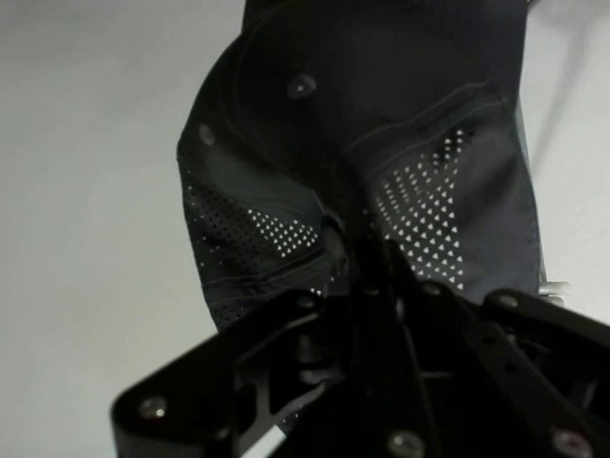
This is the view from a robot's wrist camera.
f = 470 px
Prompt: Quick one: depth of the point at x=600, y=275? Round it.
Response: Approx. 57 centimeters

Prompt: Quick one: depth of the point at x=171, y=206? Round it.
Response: Approx. 76 centimeters

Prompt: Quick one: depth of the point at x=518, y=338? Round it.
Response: Approx. 12 centimeters

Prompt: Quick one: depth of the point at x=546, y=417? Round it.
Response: Approx. 7 centimeters

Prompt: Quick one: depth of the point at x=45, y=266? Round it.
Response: Approx. 80 centimeters

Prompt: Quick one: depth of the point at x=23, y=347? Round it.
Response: Approx. 78 centimeters

